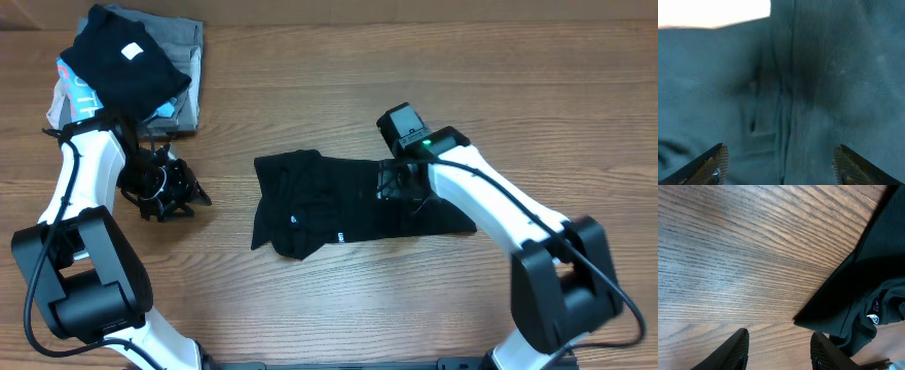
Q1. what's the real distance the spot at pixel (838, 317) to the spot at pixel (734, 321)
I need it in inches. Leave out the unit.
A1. 4.8

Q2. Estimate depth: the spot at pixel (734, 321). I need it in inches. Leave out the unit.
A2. 7.0

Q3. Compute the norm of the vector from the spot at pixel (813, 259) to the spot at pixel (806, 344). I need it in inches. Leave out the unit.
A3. 7.0

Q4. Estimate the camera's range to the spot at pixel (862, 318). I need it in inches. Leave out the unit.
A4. 9.3

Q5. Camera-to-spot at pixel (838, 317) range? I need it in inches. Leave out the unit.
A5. 8.0

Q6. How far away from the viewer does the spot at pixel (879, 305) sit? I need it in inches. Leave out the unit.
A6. 9.5

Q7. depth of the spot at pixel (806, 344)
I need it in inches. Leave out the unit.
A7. 11.1

